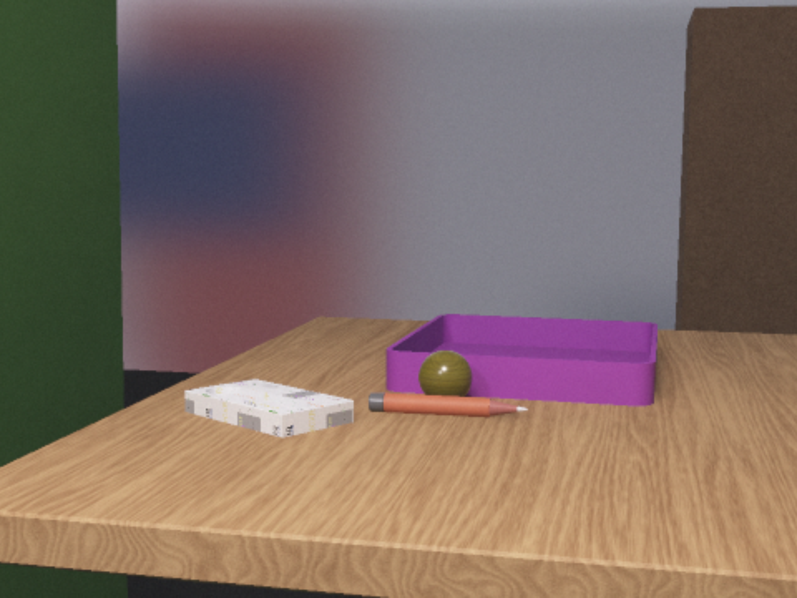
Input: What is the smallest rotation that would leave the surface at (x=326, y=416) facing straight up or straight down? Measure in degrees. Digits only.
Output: 89
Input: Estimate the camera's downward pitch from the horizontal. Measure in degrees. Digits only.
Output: 7
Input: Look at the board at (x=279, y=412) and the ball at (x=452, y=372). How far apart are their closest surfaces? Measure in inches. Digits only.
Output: 3.1
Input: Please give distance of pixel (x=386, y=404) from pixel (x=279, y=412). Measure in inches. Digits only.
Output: 4.1
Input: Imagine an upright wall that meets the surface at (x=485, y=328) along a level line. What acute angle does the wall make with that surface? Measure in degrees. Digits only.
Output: 0
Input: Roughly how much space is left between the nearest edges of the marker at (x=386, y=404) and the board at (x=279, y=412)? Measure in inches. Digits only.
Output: 1.2
